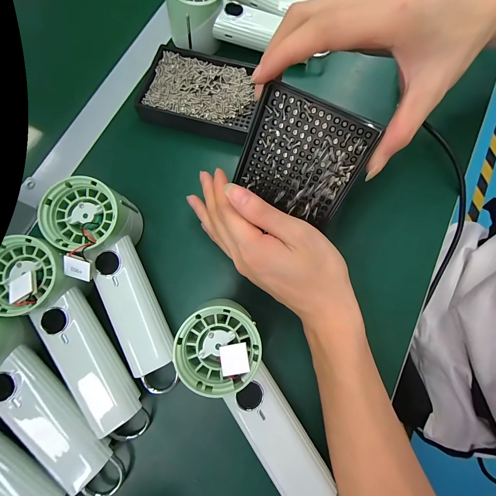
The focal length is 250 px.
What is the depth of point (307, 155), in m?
0.196
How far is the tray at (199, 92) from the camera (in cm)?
29.4
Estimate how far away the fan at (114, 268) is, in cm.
23.2
